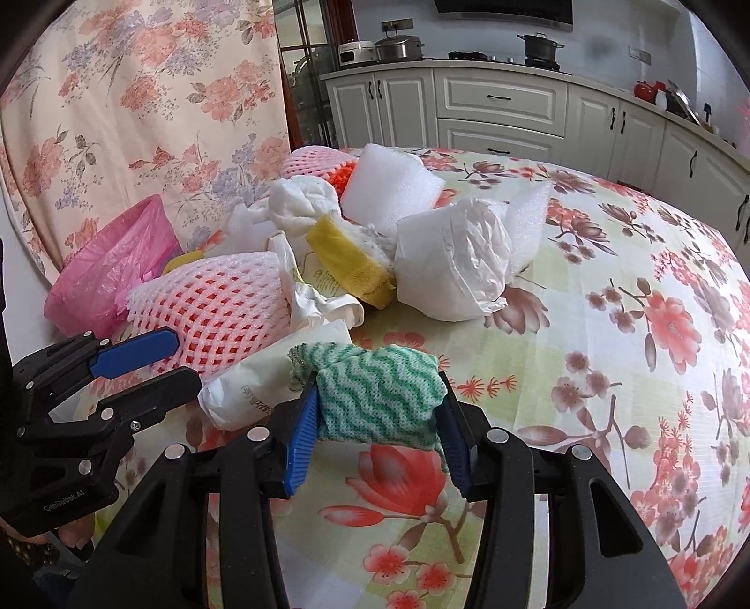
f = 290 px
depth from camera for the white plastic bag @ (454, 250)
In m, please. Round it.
Approx. 0.15 m.

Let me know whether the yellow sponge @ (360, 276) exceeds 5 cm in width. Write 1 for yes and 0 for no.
0

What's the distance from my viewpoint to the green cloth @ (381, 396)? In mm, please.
Approx. 96 mm.

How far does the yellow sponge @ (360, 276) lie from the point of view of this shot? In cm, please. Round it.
Approx. 16 cm.

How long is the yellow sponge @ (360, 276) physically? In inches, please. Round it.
Approx. 3 in.

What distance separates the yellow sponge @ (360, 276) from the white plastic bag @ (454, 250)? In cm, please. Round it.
Approx. 5 cm.

